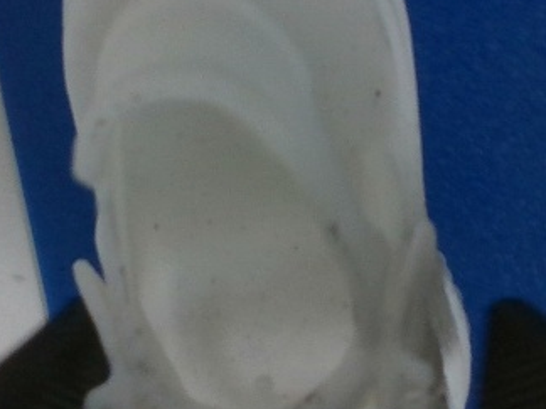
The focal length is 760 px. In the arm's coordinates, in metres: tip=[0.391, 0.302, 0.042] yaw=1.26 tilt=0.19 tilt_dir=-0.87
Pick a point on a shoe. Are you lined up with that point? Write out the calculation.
Shoe: pixel (235, 204)
Spot straight below the gripper: (297, 307)
Error right in the picture ≈ -0.012 m
Error up in the picture ≈ 0.017 m
Picture right, in the arm's axes = (cos(yaw), sin(yaw)) = (cos(1.26), sin(1.26)) = (0.306, 0.952)
Picture up, in the arm's axes = (-sin(yaw), cos(yaw)) = (-0.952, 0.306)
Move = error right × picture right + error up × picture up = -0.012 × (0.306, 0.952) + 0.017 × (-0.952, 0.306) = (-0.020, -0.006) m
Goal = tip + move = (0.391, 0.302) + (-0.020, -0.006) = (0.371, 0.296) m
Distance to move = √((-0.020)² + (-0.006)²) = 0.021 m
Lined up (within 0.02 m)? 0.021 ≥ 0.02, so no
